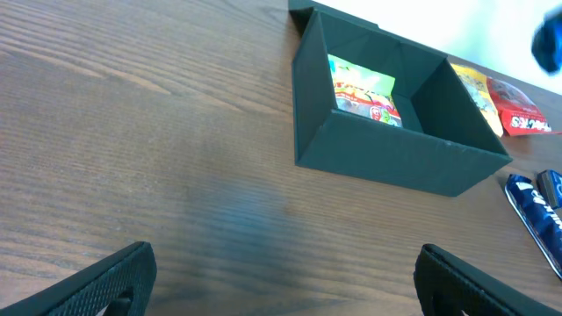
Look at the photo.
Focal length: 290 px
The lateral move that lines the hand up with the chocolate bar located at (539, 218) is 30.8 cm to the right.
Looking down the gripper's axis, the fingertips are behind the chocolate bar located at (539, 218) by 20.4 cm.
